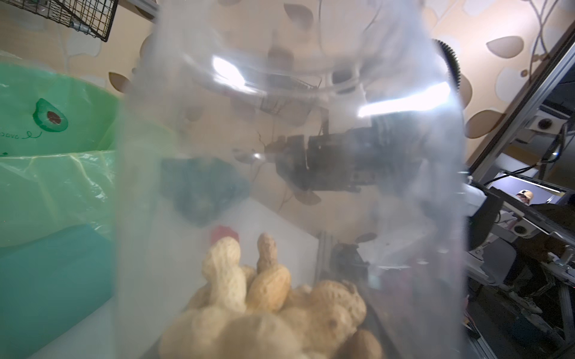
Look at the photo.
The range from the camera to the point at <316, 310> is 6.2 centimeters.
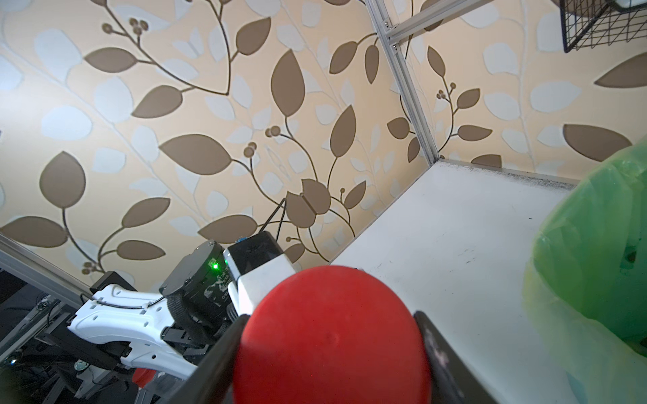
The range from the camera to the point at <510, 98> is 52.6 centimeters.
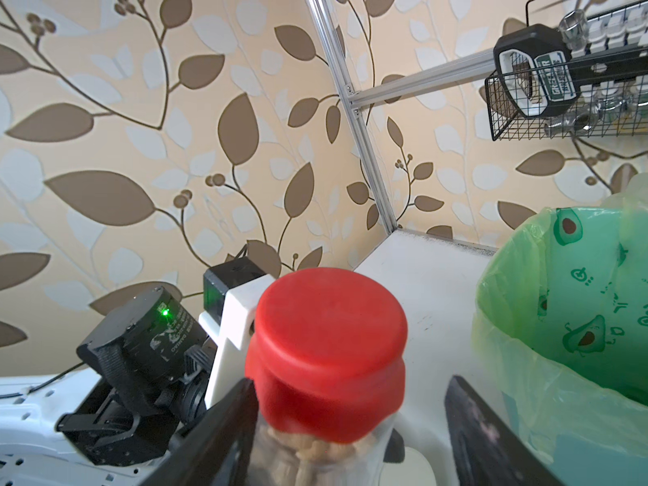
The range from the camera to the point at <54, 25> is 48.9 centimeters.
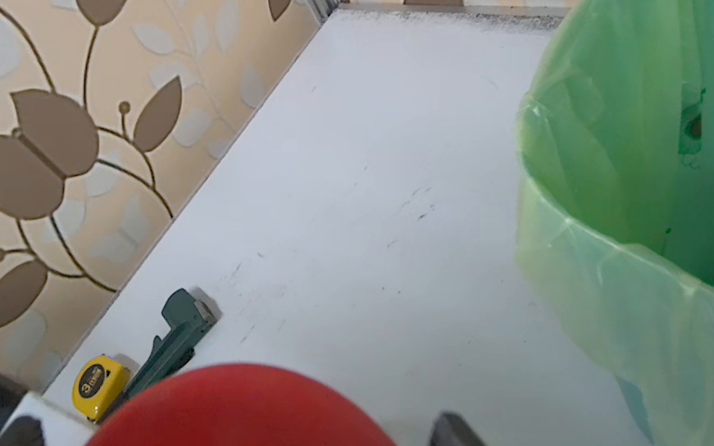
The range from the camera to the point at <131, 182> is 72.5 centimeters.
